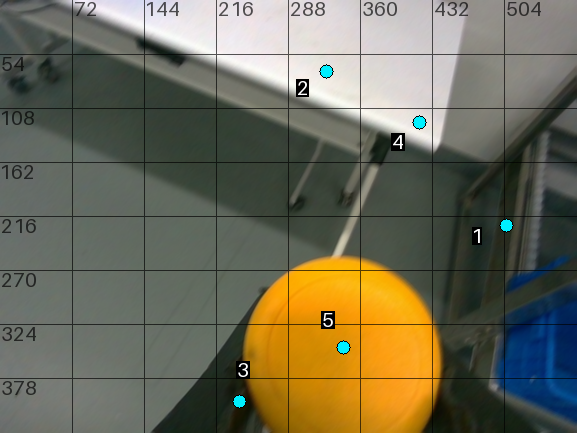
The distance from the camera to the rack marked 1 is 1104mm.
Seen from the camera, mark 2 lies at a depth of 588mm.
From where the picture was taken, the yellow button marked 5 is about 65mm away.
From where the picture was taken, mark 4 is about 560mm away.
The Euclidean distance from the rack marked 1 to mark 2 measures 831mm.
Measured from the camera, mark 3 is 63mm away.
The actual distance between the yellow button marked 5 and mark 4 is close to 560mm.
